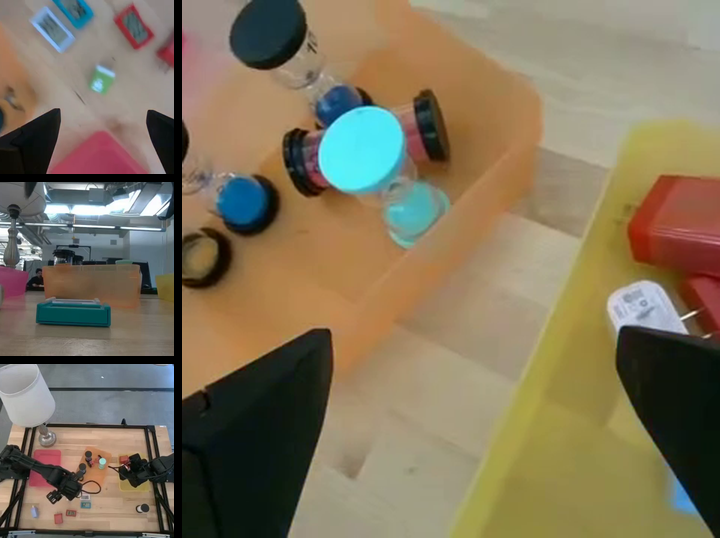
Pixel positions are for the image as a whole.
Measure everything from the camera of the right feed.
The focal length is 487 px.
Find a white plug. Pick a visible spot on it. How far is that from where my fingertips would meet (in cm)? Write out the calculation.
Where the fingertips would meet: pixel (481, 348), depth ≈ 10.9 cm
White plug: pixel (647, 311), depth ≈ 22.4 cm
Forward = object depth − fingertip depth = 22.4 − 10.9 = 11.5 cm
Right of the fingertips ≈ 8.8 cm
Down from the fingertips ≈ 0.3 cm
Straight-line distance = √(forward² + right² + down²) = √(11.5² + 8.8² + 0.3²) = 14.5 cm
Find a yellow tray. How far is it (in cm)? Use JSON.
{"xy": [558, 404], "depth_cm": 26.6}
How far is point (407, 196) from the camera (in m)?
0.251
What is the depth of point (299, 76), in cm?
28.8
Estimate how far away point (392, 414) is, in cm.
29.2
